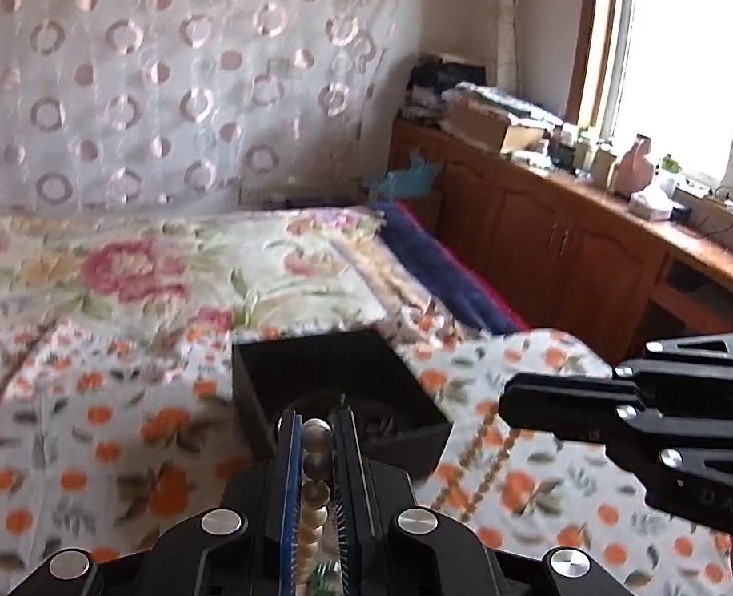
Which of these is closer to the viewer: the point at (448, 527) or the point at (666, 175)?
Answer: Looks like the point at (448, 527).
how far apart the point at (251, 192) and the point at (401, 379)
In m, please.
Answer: My estimate is 1.97 m.
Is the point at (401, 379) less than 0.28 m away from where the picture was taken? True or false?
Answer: false
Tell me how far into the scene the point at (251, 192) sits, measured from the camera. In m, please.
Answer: Its depth is about 2.20 m.
